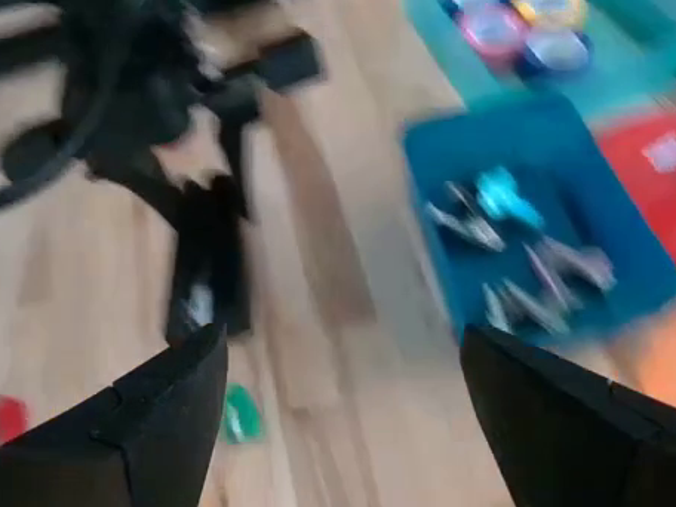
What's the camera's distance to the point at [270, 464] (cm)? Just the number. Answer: 31.8
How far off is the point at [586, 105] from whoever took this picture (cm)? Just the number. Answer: 41.6
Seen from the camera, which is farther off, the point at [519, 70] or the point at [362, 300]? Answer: point at [519, 70]
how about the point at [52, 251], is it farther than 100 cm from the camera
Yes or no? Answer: No
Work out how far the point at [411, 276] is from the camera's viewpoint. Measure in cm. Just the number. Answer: 37.7
